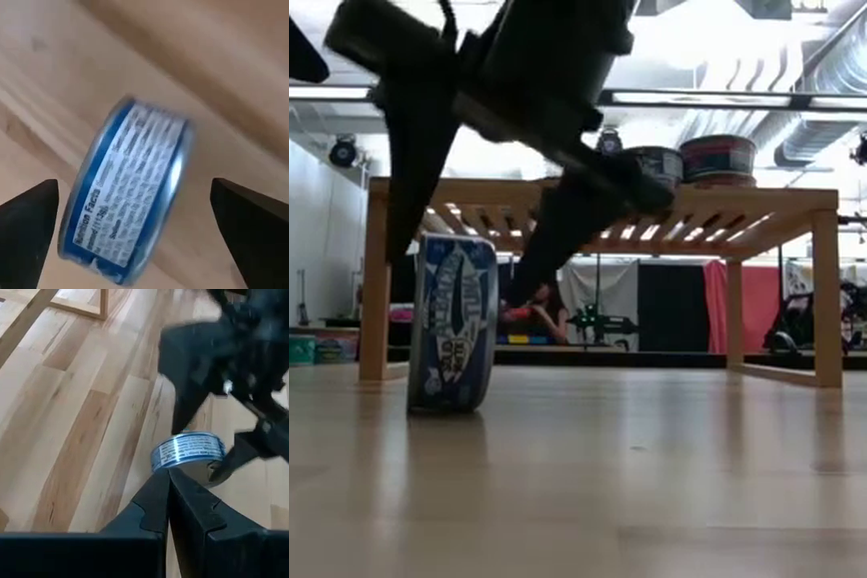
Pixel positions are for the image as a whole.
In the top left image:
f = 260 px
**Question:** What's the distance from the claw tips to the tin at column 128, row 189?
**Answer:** 1.7 cm away.

